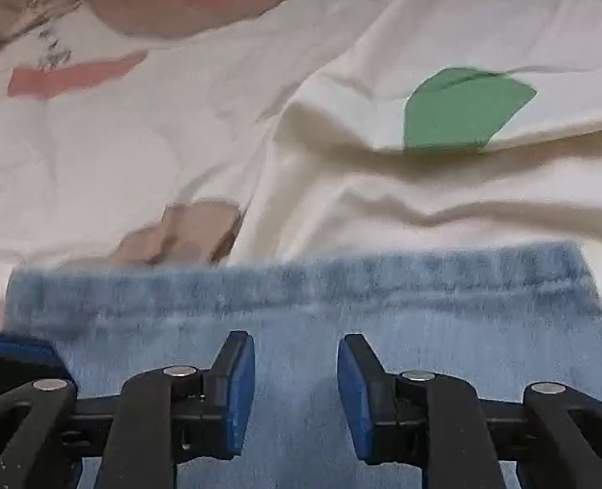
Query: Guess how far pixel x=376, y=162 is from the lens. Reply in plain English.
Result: Along the camera's viewing axis, pixel x=376, y=162 is 26.4 cm out.
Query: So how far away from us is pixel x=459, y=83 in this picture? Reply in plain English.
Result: The camera is separated from pixel x=459, y=83 by 27.8 cm.
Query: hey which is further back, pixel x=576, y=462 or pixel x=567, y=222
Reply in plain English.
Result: Of pixel x=576, y=462 and pixel x=567, y=222, the one sitting further away is pixel x=567, y=222.
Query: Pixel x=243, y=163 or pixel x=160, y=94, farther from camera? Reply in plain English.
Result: Seen from the camera, of pixel x=243, y=163 and pixel x=160, y=94 the further one is pixel x=160, y=94.
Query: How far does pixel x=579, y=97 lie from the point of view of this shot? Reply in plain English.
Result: Seen from the camera, pixel x=579, y=97 lies at a depth of 26.2 cm.
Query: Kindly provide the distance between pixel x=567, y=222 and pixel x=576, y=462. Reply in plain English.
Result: As the crow flies, pixel x=567, y=222 to pixel x=576, y=462 is 19.6 cm.
